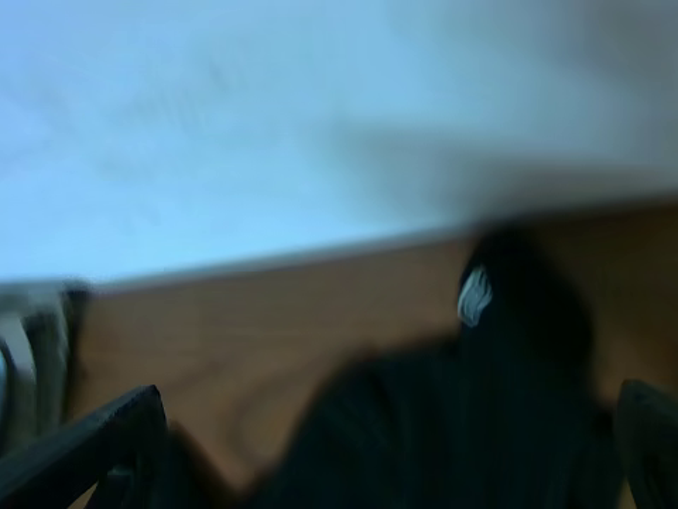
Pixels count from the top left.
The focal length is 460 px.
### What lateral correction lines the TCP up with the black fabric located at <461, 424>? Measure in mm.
36 millimeters to the right

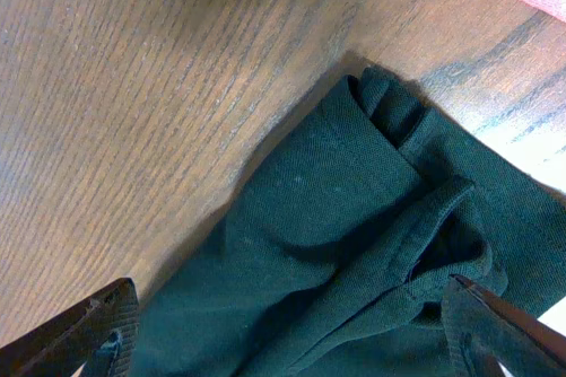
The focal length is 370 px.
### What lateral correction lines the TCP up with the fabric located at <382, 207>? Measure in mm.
41 millimeters to the right

